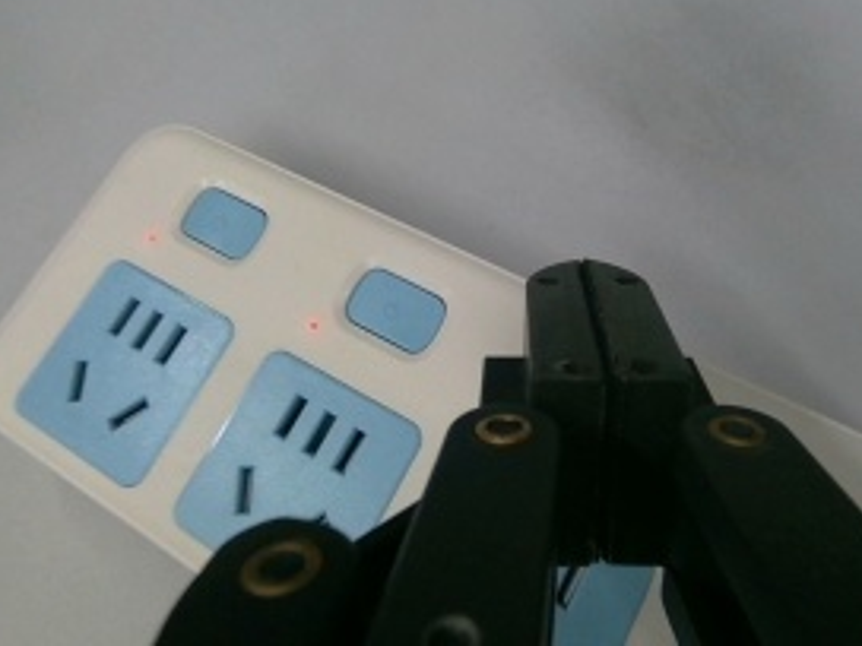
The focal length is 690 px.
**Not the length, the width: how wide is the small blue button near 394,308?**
around 1.1 cm

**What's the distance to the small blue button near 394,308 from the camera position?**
around 12.1 cm

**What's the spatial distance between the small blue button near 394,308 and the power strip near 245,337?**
around 2.8 cm

